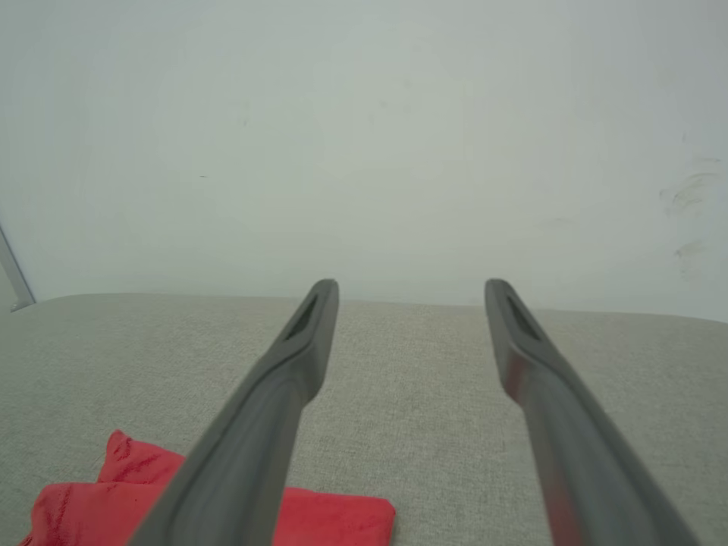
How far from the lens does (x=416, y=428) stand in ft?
0.966

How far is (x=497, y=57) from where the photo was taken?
1.711ft

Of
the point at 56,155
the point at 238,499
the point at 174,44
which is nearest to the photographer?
the point at 238,499

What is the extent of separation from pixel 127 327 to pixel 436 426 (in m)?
0.440

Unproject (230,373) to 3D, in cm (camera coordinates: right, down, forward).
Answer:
(-13.4, 10.2, 39.3)

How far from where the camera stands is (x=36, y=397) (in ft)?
1.289

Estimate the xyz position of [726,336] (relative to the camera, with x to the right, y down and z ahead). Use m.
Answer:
(0.409, 0.072, 0.366)

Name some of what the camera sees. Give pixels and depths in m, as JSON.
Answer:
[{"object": "garment", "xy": [114, 501], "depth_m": 0.254}]

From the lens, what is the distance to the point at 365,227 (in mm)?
681

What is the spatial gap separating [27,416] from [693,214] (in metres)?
0.867

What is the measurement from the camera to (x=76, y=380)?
41.4 cm

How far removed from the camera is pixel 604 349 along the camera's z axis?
1.187 feet

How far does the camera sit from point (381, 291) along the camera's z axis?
28.33 inches

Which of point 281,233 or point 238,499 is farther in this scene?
point 281,233

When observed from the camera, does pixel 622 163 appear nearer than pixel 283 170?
Yes

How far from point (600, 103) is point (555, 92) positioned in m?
0.068

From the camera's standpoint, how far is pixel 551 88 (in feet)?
1.688

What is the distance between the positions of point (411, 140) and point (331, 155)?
0.465ft
